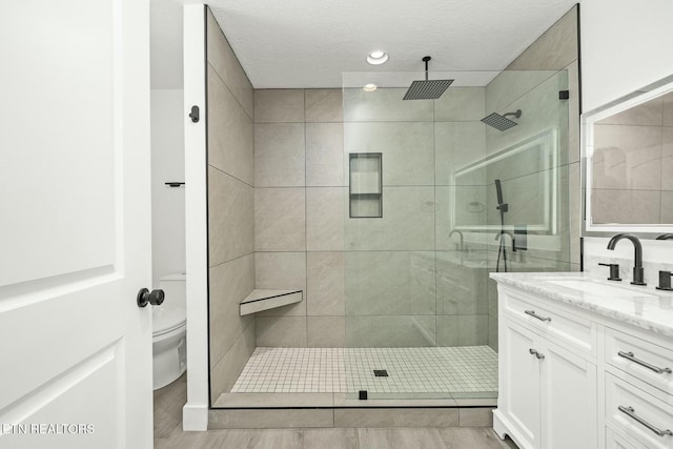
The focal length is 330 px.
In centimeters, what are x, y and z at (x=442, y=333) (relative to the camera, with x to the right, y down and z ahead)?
(66, 69, 205)

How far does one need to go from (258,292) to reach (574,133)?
2.56m

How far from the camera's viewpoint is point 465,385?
1999 millimetres

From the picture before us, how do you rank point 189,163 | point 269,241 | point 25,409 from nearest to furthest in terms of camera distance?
point 25,409, point 189,163, point 269,241

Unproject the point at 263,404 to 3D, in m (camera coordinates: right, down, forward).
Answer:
(-0.44, 1.08, 1.97)

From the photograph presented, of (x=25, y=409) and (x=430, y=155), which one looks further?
(x=430, y=155)

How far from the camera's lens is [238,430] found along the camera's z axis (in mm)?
1909

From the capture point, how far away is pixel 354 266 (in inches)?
82.4

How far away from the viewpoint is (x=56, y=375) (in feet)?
2.28

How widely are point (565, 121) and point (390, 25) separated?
1.23m

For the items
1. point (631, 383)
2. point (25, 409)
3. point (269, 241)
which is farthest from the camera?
point (269, 241)

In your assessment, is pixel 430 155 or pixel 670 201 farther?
pixel 430 155

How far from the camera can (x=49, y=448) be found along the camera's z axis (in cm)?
68

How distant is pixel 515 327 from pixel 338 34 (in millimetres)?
2074

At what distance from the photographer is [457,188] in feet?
6.63

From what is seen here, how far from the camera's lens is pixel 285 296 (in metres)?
2.83

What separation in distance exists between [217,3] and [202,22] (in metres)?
0.14

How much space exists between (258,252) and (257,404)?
1.38 metres

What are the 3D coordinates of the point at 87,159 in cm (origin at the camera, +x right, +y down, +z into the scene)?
(-60, -16, 79)

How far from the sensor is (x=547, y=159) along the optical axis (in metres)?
2.01

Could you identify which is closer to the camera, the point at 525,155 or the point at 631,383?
the point at 631,383

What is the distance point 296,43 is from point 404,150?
1118 millimetres

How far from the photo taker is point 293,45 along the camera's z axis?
233 centimetres
